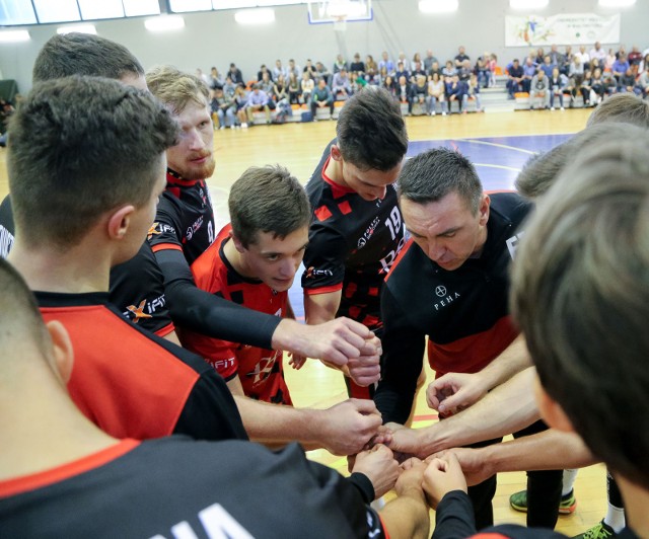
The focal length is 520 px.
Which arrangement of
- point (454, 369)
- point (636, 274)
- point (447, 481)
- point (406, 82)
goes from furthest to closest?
point (406, 82)
point (454, 369)
point (447, 481)
point (636, 274)

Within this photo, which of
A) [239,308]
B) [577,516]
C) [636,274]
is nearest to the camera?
[636,274]

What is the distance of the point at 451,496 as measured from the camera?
1.66 meters

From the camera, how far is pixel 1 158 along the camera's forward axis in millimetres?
18828

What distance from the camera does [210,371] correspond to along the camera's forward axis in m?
1.42

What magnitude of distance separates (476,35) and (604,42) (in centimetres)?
583

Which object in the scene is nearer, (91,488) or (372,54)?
(91,488)

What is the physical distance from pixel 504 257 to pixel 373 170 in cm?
97

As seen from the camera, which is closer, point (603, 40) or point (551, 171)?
point (551, 171)

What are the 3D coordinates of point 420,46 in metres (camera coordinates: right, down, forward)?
(4.37, -10.20, 23.86)

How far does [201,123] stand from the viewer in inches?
110

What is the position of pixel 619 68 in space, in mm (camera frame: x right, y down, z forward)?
(11966, -8177, 21250)

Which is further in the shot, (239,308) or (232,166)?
(232,166)

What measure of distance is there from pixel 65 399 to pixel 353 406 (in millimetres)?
1280

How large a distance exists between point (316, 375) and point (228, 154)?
38.3 feet

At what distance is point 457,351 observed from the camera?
109 inches

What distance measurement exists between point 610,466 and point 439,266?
1797mm

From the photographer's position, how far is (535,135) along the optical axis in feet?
50.1

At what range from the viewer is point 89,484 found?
2.87ft

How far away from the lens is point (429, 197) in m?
2.39

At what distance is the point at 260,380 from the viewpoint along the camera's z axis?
283 centimetres

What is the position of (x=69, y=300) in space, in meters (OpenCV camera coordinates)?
(-0.67, 0.08, 1.38)

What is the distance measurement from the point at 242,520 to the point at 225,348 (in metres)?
1.50
